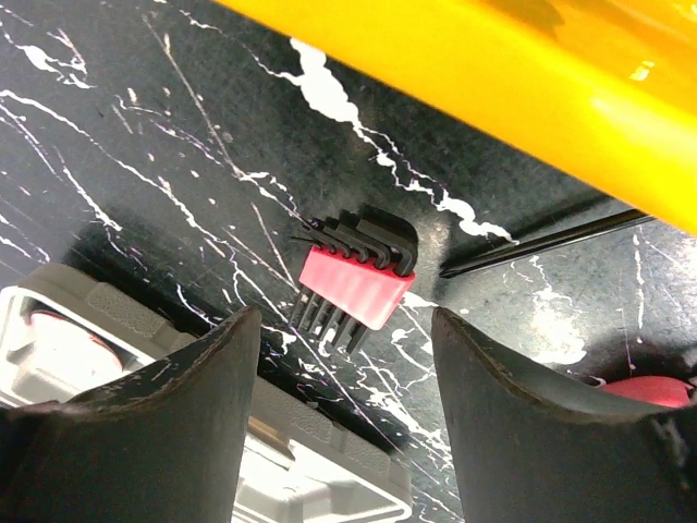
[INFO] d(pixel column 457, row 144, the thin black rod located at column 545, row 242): 39 millimeters
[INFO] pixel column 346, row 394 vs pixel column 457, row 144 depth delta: 86 millimeters
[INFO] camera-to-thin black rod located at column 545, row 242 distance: 125 millimeters
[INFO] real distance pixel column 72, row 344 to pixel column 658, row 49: 215 millimeters
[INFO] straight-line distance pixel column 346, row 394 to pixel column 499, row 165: 130 millimeters
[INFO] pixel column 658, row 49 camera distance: 81 millimeters
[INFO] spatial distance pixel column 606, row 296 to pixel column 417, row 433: 115 millimeters
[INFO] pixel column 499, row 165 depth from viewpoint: 118 millimeters
